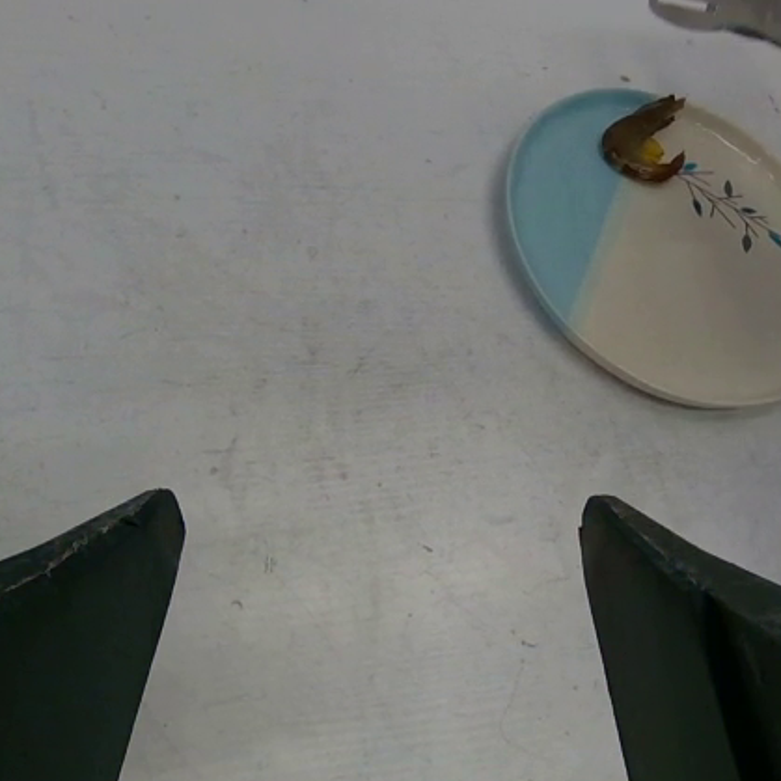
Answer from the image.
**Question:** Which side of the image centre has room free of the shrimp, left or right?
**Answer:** Left.

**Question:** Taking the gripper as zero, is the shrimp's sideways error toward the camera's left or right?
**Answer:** Right.

